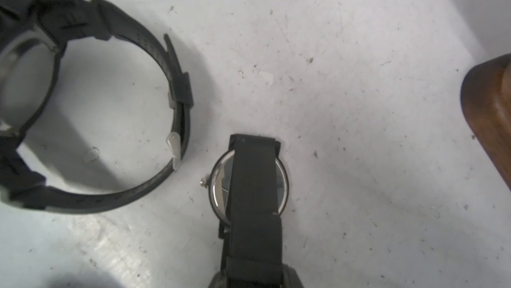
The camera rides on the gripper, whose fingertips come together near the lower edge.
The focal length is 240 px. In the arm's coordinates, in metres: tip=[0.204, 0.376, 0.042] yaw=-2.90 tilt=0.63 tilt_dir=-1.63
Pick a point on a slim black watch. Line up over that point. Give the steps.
Slim black watch: pixel (1, 27)
Spot straight below the gripper: (254, 284)
Gap right in the image: about -0.080 m
Gap up in the image: about 0.078 m
Image right, in the arm's axes = (cos(yaw), sin(yaw)) = (cos(-2.90), sin(-2.90)) = (-0.971, -0.239)
Image up, in the arm's axes = (-sin(yaw), cos(yaw)) = (0.239, -0.971)
Move = gap right * image right + gap up * image up = -0.080 * (-0.971, -0.239) + 0.078 * (0.239, -0.971) = (0.096, -0.057) m
Target = tip + move = (0.204, 0.376) + (0.096, -0.057) = (0.300, 0.319) m
Length of the move = sqrt(0.096^2 + (-0.057)^2) = 0.112 m
Lined up before the move (within 0.02 m)? 0.112 >= 0.02, so no
